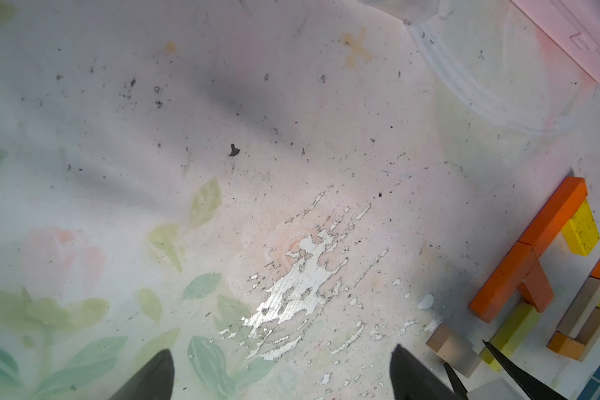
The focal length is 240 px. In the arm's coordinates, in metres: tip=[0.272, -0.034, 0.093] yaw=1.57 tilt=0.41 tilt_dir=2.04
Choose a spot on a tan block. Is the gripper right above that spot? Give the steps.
Tan block: pixel (452, 348)
Spot straight below the gripper: (238, 260)
Offset right in the image ≈ 0.223 m
Offset up in the image ≈ -0.131 m
Image right, in the arm's axes = (cos(yaw), sin(yaw)) = (cos(1.57), sin(1.57)) = (0.001, 1.000)
Image up, in the arm's axes = (-sin(yaw), cos(yaw)) = (-1.000, 0.001)
Move = offset right × image right + offset up × image up = 0.223 × (0.001, 1.000) + (-0.131) × (-1.000, 0.001) = (0.131, 0.223) m
Goal = tip + move = (0.272, -0.034) + (0.131, 0.223) = (0.403, 0.189) m
Length of the move = √(0.131² + 0.223²) = 0.259 m
Lined up (within 0.02 m)? 0.259 ≥ 0.02, so no
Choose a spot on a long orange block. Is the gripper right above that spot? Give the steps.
Long orange block: pixel (565, 201)
Spot straight below the gripper: (238, 260)
Offset right in the image ≈ 0.354 m
Offset up in the image ≈ 0.011 m
Image right, in the arm's axes = (cos(yaw), sin(yaw)) = (cos(1.57), sin(1.57)) = (0.001, 1.000)
Image up, in the arm's axes = (-sin(yaw), cos(yaw)) = (-1.000, 0.001)
Move = offset right × image right + offset up × image up = 0.354 × (0.001, 1.000) + 0.011 × (-1.000, 0.001) = (-0.011, 0.354) m
Goal = tip + move = (0.272, -0.034) + (-0.011, 0.354) = (0.261, 0.320) m
Length of the move = √((-0.011)² + 0.354²) = 0.354 m
Lined up (within 0.02 m)? 0.354 ≥ 0.02, so no
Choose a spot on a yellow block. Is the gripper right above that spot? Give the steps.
Yellow block: pixel (524, 318)
Spot straight below the gripper: (238, 260)
Offset right in the image ≈ 0.352 m
Offset up in the image ≈ -0.131 m
Image right, in the arm's axes = (cos(yaw), sin(yaw)) = (cos(1.57), sin(1.57)) = (0.001, 1.000)
Image up, in the arm's axes = (-sin(yaw), cos(yaw)) = (-1.000, 0.001)
Move = offset right × image right + offset up × image up = 0.352 × (0.001, 1.000) + (-0.131) × (-1.000, 0.001) = (0.131, 0.352) m
Goal = tip + move = (0.272, -0.034) + (0.131, 0.352) = (0.403, 0.318) m
Length of the move = √(0.131² + 0.352²) = 0.376 m
Lined up (within 0.02 m)? 0.376 ≥ 0.02, so no
